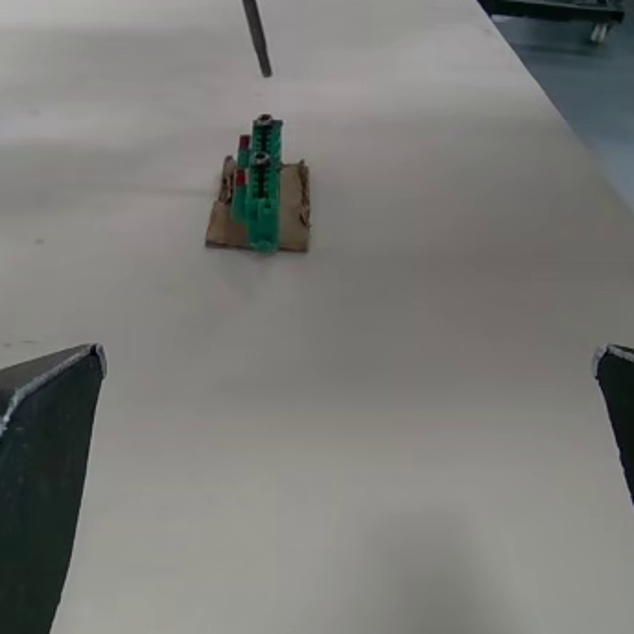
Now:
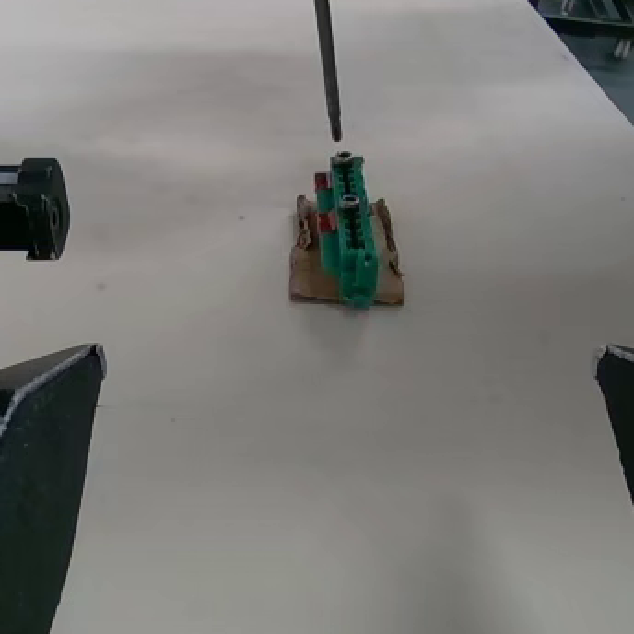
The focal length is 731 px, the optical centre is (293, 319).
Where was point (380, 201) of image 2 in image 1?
[301, 162]
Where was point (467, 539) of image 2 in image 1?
[346, 442]
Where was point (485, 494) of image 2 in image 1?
[366, 407]
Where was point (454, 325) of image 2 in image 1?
[355, 268]
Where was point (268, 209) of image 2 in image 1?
[195, 171]
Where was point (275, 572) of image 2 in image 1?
[174, 471]
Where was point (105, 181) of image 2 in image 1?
[48, 149]
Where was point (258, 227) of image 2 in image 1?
[185, 187]
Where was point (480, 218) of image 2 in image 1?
[390, 176]
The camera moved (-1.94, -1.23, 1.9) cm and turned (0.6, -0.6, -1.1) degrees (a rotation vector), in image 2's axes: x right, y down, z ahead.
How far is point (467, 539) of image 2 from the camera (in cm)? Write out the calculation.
Same point in image 1: (346, 442)
Lens distortion: small
Without the rotation = (346, 442) rotated by (-0.6, 0.6, 1.1) degrees = (351, 451)
Parallax in x = 351 - 467 = -116 px
Pixels from centre = 351 - 293 = 58 px
Depth = (focal length * move right - pixels from centre * move ahead) / parallax = (731 * (-1.94) - 58 * 1.9) / (-116) = (-1418.14 - 110.2) / (-116) = -1528.34 / (-116) = 13.2 cm
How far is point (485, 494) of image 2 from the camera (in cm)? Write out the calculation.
Same point in image 1: (366, 407)
Lens distortion: small
Without the rotation = (366, 407) rotated by (-0.6, 0.6, 1.1) degrees = (372, 416)
Parallax in x = 372 - 485 = -113 px
Pixels from centre = 372 - 293 = 79 px
Depth = (focal length * move right - pixels from centre * move ahead) / parallax = (731 * (-1.94) - 79 * 1.9) / (-113) = (-1418.14 - 150.1) / (-113) = -1568.24 / (-113) = 13.9 cm
